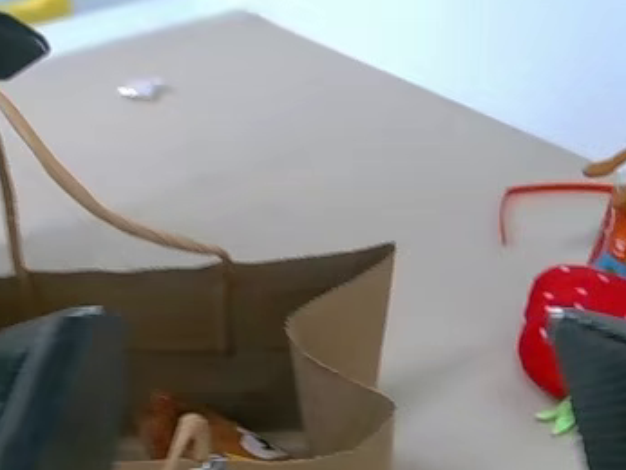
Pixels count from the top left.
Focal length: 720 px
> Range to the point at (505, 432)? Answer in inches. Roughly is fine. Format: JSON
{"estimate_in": 15}
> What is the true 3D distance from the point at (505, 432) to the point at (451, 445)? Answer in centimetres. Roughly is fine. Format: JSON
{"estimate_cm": 3}
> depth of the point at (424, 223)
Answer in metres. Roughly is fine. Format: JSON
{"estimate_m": 0.54}
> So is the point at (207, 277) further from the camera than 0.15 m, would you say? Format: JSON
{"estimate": true}
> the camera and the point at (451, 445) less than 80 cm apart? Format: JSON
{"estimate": true}
